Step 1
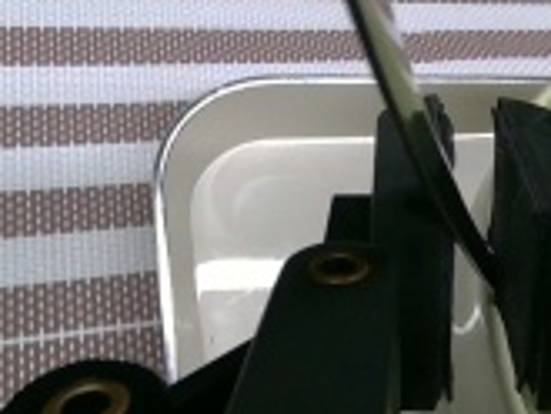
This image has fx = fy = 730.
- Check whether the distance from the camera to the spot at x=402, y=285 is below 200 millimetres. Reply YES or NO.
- YES.
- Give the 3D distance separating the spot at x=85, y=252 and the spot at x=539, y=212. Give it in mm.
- 118 millimetres or so.
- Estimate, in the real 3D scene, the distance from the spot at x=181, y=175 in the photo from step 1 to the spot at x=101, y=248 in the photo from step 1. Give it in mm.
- My estimate is 24 millimetres.
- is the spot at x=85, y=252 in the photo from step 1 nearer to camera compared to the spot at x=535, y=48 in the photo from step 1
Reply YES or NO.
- YES.
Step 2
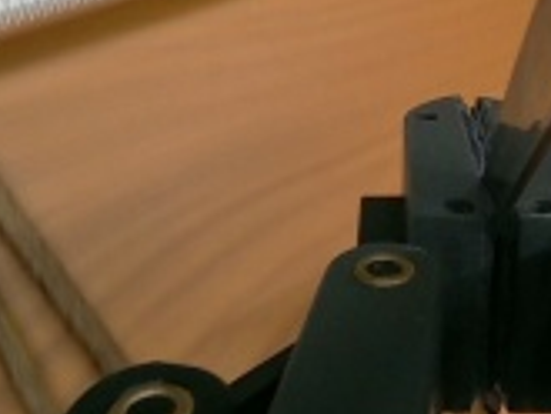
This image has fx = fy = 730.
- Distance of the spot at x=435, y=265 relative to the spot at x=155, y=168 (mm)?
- Close to 133 millimetres.
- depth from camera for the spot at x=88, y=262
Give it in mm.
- Roughly 186 millimetres.
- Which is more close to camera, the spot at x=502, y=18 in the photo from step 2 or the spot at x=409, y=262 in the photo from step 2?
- That's the spot at x=409, y=262 in the photo from step 2.
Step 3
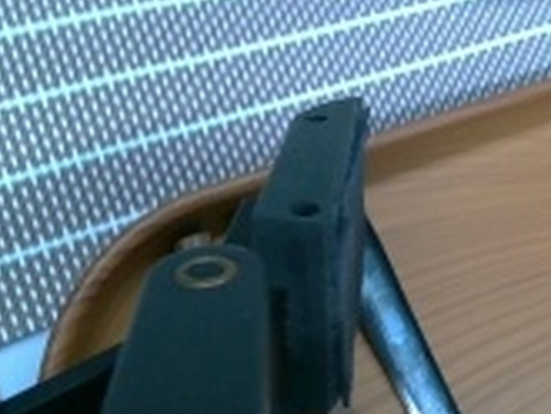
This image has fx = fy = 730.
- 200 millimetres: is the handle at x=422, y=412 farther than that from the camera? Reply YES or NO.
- NO.
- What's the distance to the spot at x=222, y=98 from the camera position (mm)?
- It's 142 millimetres away.
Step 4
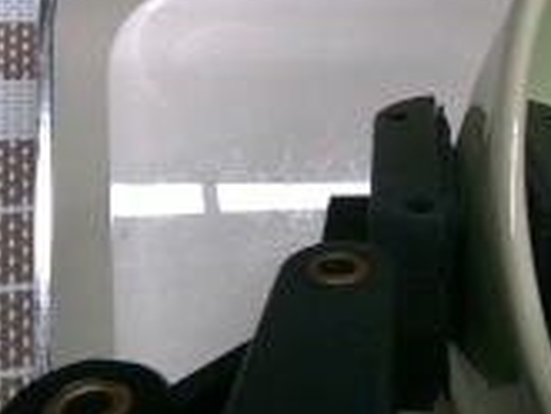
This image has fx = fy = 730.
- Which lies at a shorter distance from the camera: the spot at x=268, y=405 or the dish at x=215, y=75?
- The spot at x=268, y=405 is nearer.
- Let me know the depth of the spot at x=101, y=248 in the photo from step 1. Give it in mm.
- Estimated at 174 millimetres.
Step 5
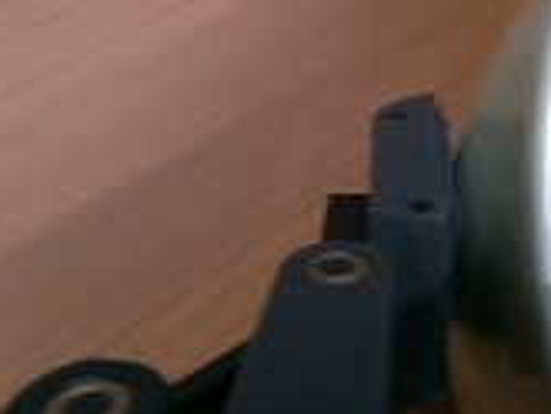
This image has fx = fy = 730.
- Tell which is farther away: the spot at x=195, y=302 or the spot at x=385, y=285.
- Farther: the spot at x=195, y=302
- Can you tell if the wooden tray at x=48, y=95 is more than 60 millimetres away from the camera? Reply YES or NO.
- YES.
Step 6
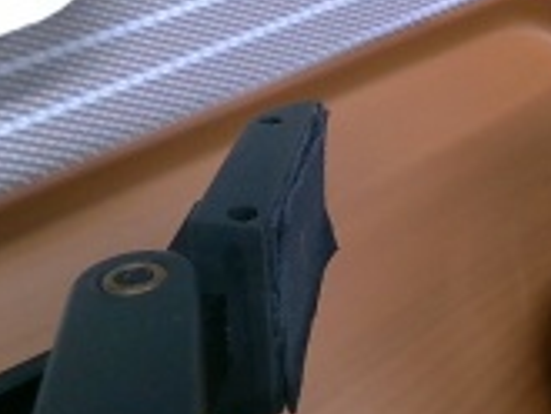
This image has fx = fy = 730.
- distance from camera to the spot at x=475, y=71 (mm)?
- It's 202 millimetres away.
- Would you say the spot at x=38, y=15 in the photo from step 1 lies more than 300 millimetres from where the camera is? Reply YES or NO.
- NO.
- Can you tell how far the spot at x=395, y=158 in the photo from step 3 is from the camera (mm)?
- About 138 millimetres.
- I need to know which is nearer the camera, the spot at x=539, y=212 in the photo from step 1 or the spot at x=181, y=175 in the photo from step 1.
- The spot at x=539, y=212 in the photo from step 1 is in front.
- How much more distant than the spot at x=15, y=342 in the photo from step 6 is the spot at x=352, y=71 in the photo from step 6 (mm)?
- 31 millimetres more distance.
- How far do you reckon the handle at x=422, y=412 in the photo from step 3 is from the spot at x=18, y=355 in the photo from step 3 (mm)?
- Roughly 68 millimetres.
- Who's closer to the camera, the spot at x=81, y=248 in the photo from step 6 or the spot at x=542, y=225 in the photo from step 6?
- That's the spot at x=81, y=248 in the photo from step 6.
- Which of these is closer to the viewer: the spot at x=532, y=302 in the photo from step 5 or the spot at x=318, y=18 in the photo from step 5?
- Looks like the spot at x=532, y=302 in the photo from step 5.
